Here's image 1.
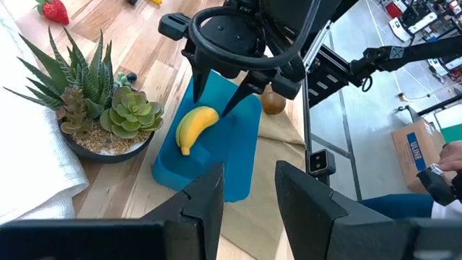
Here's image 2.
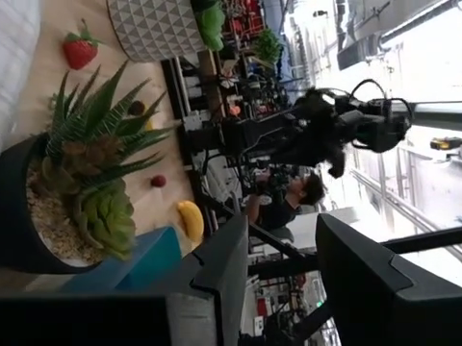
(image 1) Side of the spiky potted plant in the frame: left.
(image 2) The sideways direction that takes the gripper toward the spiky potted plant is left.
